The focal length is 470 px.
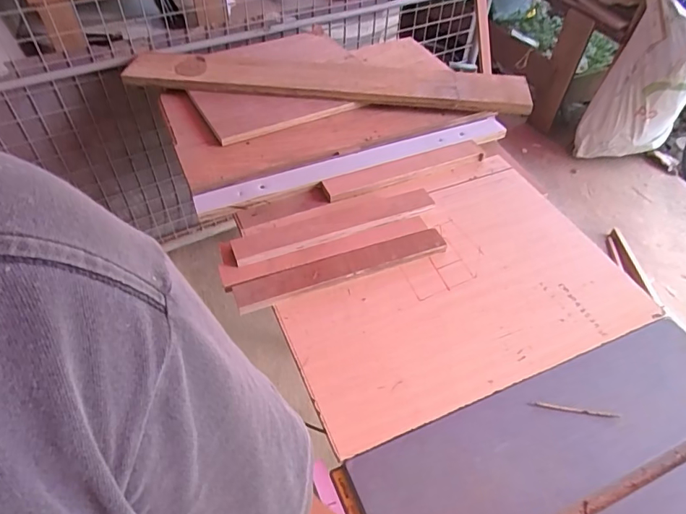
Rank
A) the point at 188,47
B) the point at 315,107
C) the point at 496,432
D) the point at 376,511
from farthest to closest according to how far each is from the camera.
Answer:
the point at 188,47, the point at 315,107, the point at 496,432, the point at 376,511

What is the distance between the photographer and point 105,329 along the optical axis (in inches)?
5.72

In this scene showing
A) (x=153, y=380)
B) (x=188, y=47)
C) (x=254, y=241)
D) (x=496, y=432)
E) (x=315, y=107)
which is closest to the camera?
(x=153, y=380)

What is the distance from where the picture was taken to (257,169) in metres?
0.922

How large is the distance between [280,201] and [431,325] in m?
0.361

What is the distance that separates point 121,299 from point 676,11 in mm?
1836

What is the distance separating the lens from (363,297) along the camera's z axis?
0.724 m

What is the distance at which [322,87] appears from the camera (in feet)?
3.358

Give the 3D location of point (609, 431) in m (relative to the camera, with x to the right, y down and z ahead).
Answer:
(0.338, 0.222, 0.592)

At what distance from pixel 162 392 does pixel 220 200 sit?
70.3 centimetres

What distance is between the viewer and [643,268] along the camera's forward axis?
1716mm

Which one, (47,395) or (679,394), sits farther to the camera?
(679,394)

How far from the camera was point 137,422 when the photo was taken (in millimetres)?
163

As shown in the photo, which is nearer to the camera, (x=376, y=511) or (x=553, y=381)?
(x=376, y=511)

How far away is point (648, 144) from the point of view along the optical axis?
185.5 centimetres

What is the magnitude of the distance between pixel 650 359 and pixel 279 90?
840 mm

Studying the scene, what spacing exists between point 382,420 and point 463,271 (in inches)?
11.17

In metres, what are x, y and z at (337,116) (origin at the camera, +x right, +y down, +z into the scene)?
(-0.011, -0.301, 1.006)

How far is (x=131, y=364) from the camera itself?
157 mm

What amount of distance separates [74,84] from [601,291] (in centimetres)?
117.8

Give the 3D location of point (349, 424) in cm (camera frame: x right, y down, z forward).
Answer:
(0.8, 21.6, 59.7)

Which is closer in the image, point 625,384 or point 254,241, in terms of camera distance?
point 625,384

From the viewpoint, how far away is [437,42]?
1.471m
